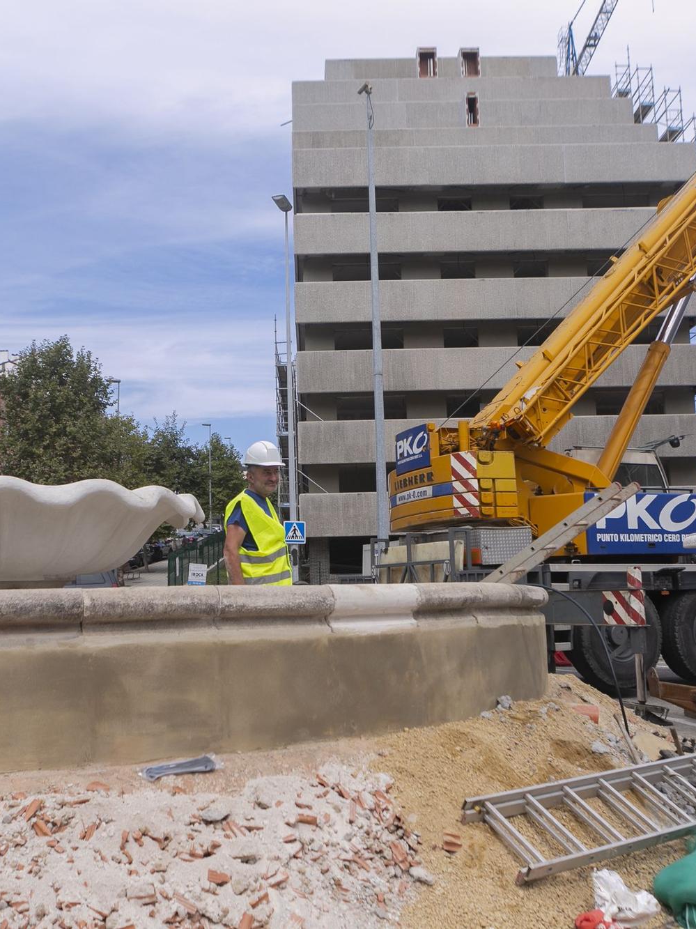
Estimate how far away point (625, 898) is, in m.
4.207
